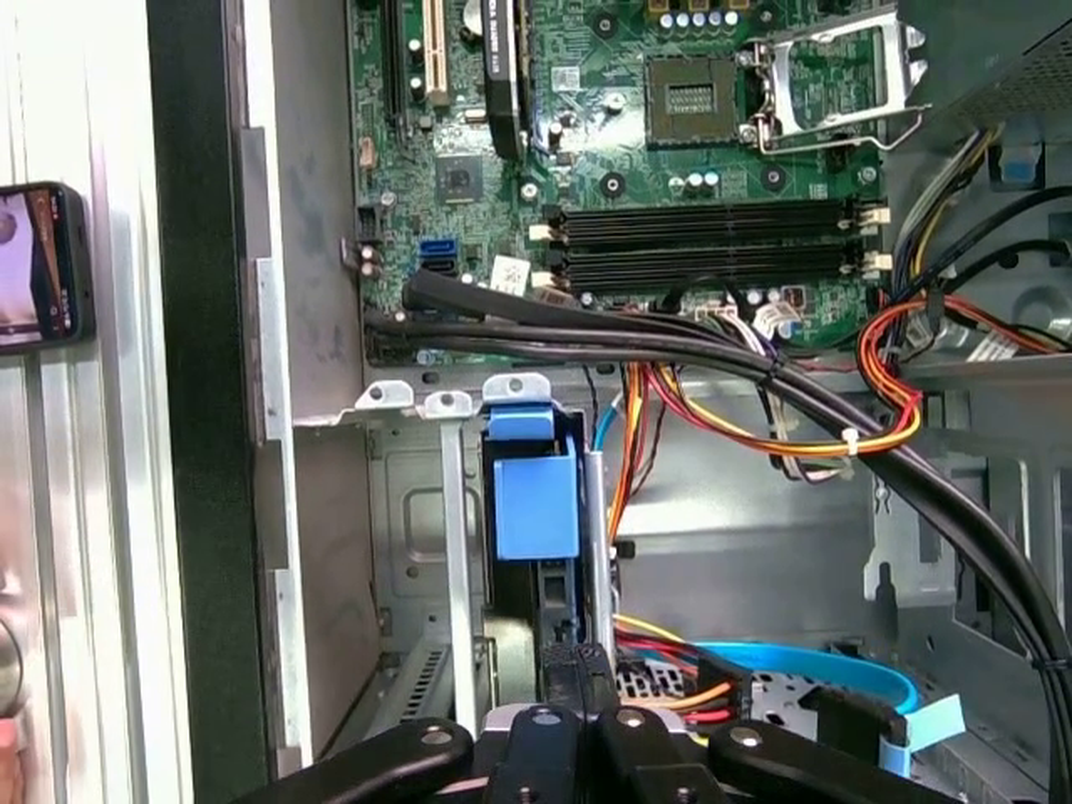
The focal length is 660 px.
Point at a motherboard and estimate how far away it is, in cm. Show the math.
Position in the image: (560, 151)
Endpoints: (355, 173), (880, 173)
Apparent size = 880 − 355 = 525 px
Real size ≈ 24.4 cm
Distance = focal length × real size ÷ apparent size = 660 × 24.4 ÷ 525 = 30.7 cm
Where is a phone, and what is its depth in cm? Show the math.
Position in the image: (46, 283)
Endpoints: (47, 183), (47, 347)
Apparent size = 347 − 183 = 164 px
Real size ≈ 7.9 cm
Distance = focal length × real size ÷ apparent size = 660 × 7.9 ÷ 164 = 31.8 cm
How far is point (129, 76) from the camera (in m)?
0.325
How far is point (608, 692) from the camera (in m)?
0.131
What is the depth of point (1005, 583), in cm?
20.2
